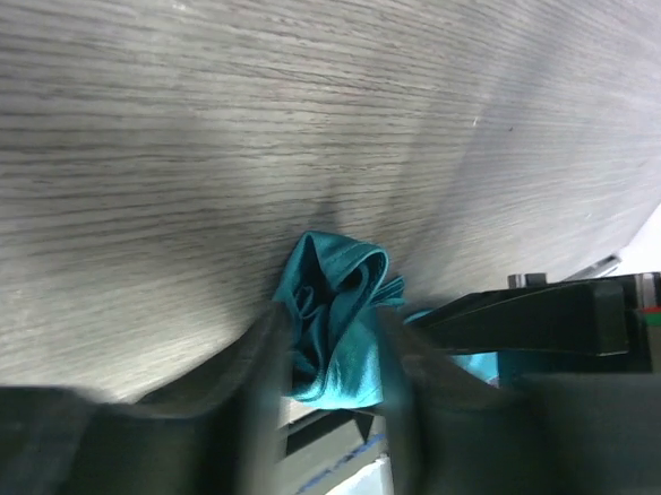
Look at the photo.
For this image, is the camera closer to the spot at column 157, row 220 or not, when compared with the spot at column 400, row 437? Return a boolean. false
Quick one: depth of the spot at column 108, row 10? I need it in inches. 3.2 inches
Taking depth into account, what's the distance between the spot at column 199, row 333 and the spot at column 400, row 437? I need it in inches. 3.3 inches
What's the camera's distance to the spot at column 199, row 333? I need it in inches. 5.9 inches
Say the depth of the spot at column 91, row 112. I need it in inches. 3.5 inches
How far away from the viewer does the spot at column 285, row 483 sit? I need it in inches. 11.4 inches
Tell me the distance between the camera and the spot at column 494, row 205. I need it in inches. 9.6 inches
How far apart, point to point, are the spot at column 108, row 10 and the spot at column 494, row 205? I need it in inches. 8.3 inches
